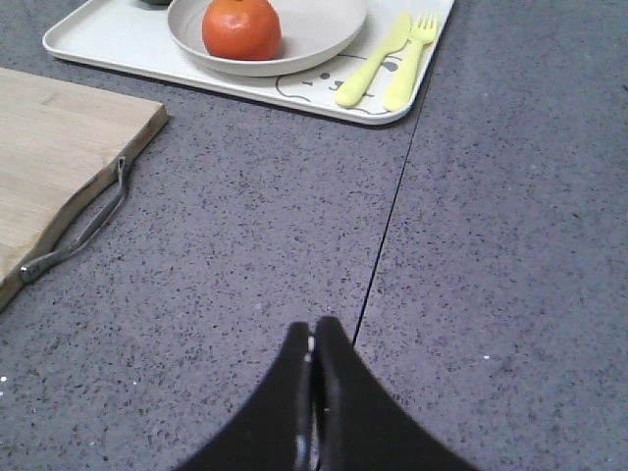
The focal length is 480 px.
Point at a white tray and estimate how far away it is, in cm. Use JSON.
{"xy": [116, 34], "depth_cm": 51.2}
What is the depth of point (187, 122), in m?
0.421
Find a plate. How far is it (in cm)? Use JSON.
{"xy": [319, 28], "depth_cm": 51.3}
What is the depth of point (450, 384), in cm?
26.7
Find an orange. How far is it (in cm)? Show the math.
Position in the image: (240, 28)
Edge pixels: (202, 30), (280, 30)
Apparent span = 280 - 202 = 78 px
True span ≈ 6.9 cm
Depth = focal length × true span / apparent span = 480 × 6.9 / 78 = 42.5 cm
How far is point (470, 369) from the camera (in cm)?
27.2
